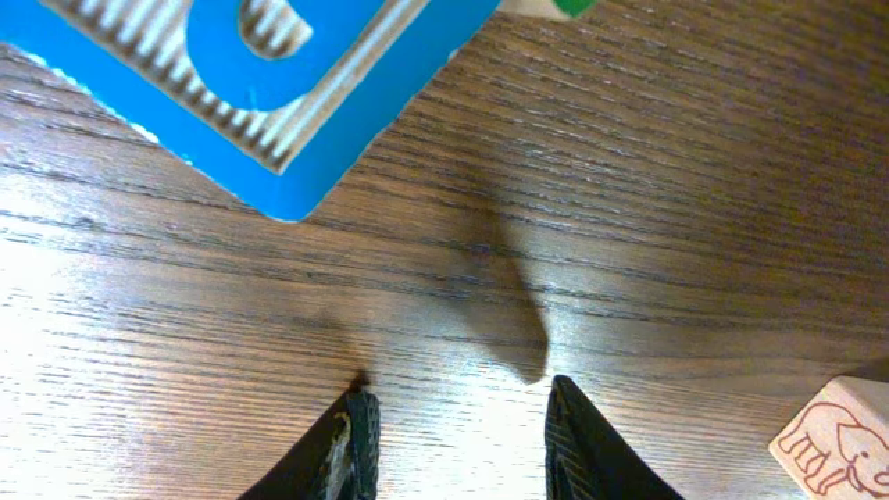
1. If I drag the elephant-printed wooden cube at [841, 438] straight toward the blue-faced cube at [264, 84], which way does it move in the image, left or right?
left
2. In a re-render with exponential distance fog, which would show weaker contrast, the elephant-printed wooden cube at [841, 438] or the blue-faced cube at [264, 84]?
the elephant-printed wooden cube
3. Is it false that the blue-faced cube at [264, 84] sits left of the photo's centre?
no
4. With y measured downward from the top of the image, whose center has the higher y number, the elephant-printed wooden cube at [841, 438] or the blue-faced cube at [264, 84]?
the elephant-printed wooden cube
